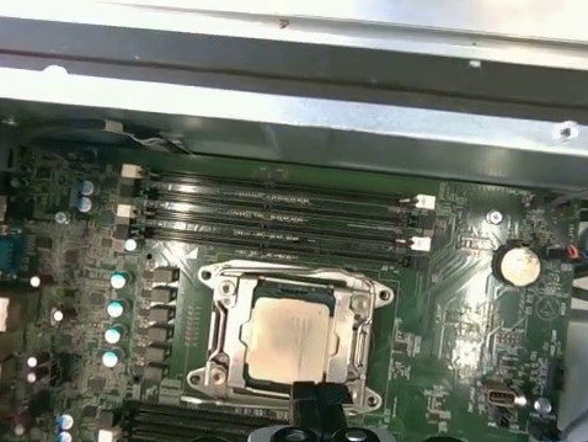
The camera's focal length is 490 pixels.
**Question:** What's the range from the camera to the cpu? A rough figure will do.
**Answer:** ~251mm.

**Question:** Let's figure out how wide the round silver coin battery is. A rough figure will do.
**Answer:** ~24mm.

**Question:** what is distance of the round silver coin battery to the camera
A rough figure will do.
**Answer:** ~248mm.

